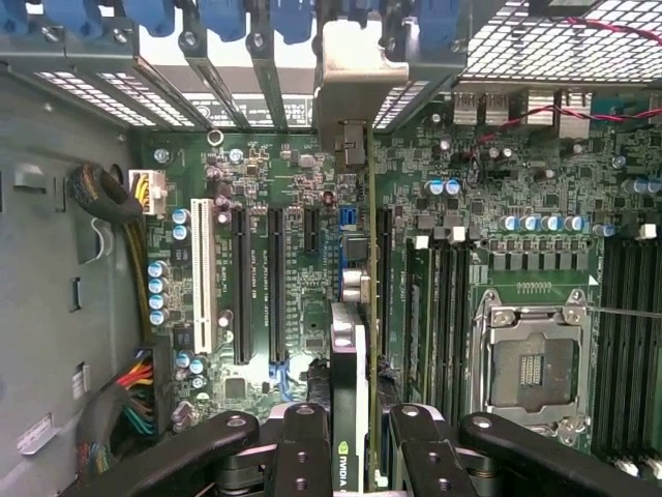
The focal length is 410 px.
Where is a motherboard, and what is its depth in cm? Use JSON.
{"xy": [509, 232], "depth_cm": 24.4}
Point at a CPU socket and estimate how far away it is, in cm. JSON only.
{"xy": [530, 349], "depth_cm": 24.9}
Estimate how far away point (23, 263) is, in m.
0.143
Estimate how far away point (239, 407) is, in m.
0.244
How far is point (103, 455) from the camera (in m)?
0.173
